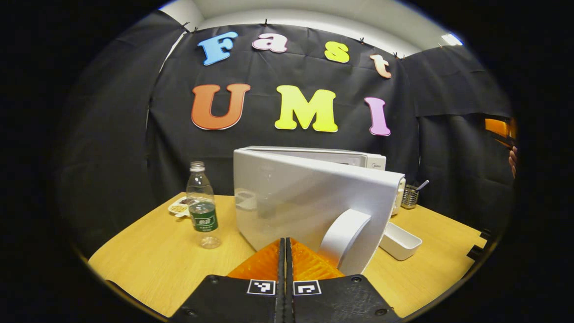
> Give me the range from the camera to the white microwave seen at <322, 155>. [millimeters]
Looks like 358mm.
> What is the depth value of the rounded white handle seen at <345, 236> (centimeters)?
The rounded white handle seen at <345, 236> sits about 10.0cm away.
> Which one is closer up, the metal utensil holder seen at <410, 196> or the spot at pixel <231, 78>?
I'd say the metal utensil holder seen at <410, 196>.
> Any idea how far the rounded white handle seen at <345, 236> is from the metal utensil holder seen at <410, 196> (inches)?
Looks like 25.1in.
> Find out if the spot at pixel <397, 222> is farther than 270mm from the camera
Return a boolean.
True
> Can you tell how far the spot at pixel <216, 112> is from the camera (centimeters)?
70.3cm or so.
